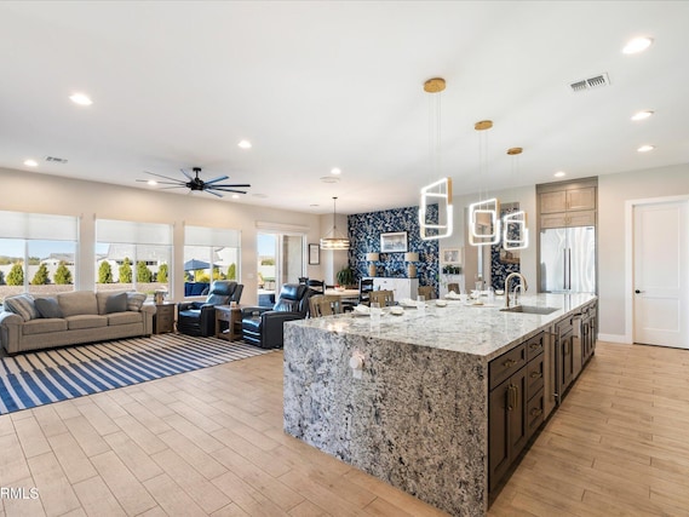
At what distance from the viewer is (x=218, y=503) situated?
2.04 meters

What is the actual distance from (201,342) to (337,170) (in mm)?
3829

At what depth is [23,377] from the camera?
13.8ft

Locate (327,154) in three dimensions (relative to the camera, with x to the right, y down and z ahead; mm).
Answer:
(-245, -1491, 5071)

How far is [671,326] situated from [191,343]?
796 cm

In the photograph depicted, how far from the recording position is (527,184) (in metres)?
6.92

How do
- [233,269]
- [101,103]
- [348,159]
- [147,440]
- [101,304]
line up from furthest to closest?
[233,269], [101,304], [348,159], [101,103], [147,440]

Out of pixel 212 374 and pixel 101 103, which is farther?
pixel 212 374

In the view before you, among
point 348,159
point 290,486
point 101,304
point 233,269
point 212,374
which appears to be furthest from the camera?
point 233,269

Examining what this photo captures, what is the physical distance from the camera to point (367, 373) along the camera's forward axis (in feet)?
7.56

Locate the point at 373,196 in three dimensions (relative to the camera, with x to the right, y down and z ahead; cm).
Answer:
(67, -143, 825)

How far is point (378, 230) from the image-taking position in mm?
10596

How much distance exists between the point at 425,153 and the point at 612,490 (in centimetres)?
411

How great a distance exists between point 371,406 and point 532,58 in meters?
2.80

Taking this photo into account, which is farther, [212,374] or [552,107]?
[212,374]

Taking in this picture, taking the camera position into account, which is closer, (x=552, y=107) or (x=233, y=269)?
(x=552, y=107)

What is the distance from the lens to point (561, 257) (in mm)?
6654

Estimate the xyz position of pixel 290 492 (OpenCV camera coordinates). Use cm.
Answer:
(-33, 142, 214)

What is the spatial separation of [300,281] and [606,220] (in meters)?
6.86

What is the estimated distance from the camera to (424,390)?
2.05m

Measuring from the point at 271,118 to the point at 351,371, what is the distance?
2.81 m

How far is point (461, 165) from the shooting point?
18.6 feet

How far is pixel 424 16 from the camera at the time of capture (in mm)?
2227
